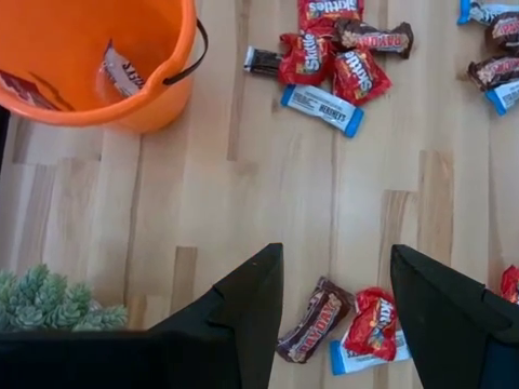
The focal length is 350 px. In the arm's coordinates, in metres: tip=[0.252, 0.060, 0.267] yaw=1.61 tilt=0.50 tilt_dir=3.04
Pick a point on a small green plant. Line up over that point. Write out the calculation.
Small green plant: pixel (30, 303)
Where the gripper would land: (297, 252)
Gap right in the image: about -0.213 m
Gap up in the image: about -0.039 m
Image right, in the arm's axes = (cos(yaw), sin(yaw)) = (cos(1.61), sin(1.61)) = (-0.039, 0.999)
Image up, in the arm's axes = (-sin(yaw), cos(yaw)) = (-0.999, -0.039)
Move = gap right * image right + gap up * image up = -0.213 * (-0.039, 0.999) + (-0.039) * (-0.999, -0.039) = (0.047, -0.211) m
Target = tip + move = (0.252, 0.060) + (0.047, -0.211) = (0.299, -0.151) m
Length of the move = sqrt(0.047^2 + (-0.211)^2) = 0.216 m
Lined up before moving (within 0.02 m)? 0.216 >= 0.02, so no
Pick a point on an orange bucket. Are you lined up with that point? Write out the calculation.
Orange bucket: pixel (34, 43)
Where the gripper would land: (297, 252)
Gap right in the image: about -0.233 m
Gap up in the image: about 0.179 m
Image right, in the arm's axes = (cos(yaw), sin(yaw)) = (cos(1.61), sin(1.61)) = (-0.039, 0.999)
Image up, in the arm's axes = (-sin(yaw), cos(yaw)) = (-0.999, -0.039)
Move = gap right * image right + gap up * image up = -0.233 * (-0.039, 0.999) + 0.179 * (-0.999, -0.039) = (-0.170, -0.240) m
Target = tip + move = (0.252, 0.060) + (-0.170, -0.240) = (0.082, -0.180) m
Length of the move = sqrt((-0.170)^2 + (-0.240)^2) = 0.294 m
Lined up (within 0.02 m)? 0.294 >= 0.02, so no
